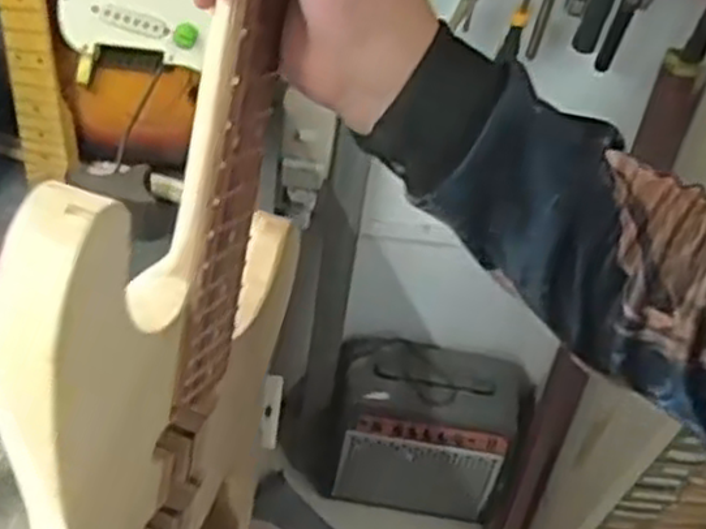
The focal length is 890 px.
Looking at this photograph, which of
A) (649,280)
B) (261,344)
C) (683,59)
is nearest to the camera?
(649,280)

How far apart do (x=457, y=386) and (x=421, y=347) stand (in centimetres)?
10.5

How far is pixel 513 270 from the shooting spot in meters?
0.451

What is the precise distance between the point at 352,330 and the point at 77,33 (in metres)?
0.795

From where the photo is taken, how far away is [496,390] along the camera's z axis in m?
1.537

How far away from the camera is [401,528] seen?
64.18 inches

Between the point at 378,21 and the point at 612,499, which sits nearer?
the point at 378,21

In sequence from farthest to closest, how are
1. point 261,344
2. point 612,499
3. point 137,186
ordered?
1. point 612,499
2. point 137,186
3. point 261,344

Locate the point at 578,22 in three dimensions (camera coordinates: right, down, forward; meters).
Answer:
(0.260, -0.277, 1.091)

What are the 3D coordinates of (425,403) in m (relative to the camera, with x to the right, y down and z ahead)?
(0.122, 0.236, 1.511)

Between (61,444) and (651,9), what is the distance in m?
0.918

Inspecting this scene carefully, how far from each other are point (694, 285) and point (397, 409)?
1.106 meters

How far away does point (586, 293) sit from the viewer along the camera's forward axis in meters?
0.440

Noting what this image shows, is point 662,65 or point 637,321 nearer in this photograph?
point 637,321

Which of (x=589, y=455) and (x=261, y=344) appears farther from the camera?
(x=589, y=455)

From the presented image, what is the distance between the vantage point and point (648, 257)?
1.417 feet

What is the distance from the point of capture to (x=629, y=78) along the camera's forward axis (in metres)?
1.149

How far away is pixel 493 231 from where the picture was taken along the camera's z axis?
17.53 inches

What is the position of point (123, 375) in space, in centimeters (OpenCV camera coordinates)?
(-10.9, 5.3, 41.5)

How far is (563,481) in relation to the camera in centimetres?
148.9

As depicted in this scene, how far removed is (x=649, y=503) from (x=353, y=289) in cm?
56.4

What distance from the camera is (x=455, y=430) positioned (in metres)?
1.513

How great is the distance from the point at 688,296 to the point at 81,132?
0.763m
